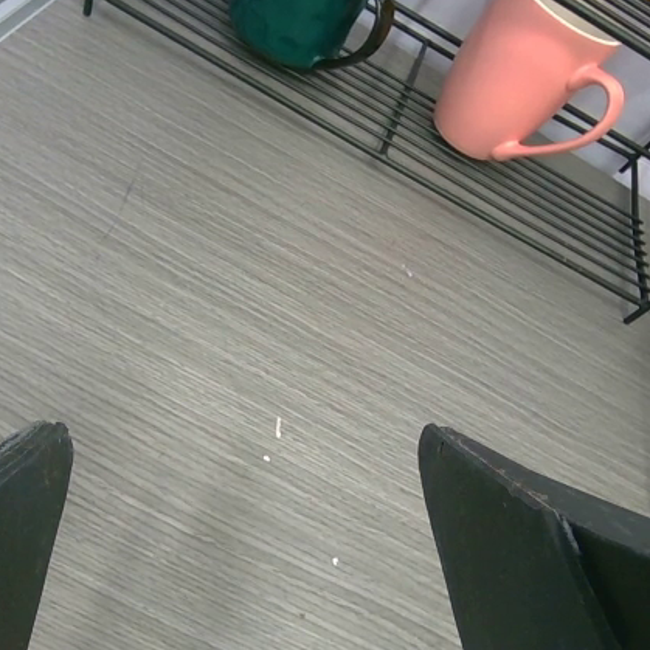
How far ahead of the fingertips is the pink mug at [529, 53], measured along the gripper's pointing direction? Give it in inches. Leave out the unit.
11.0
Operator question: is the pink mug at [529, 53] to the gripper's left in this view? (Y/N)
N.
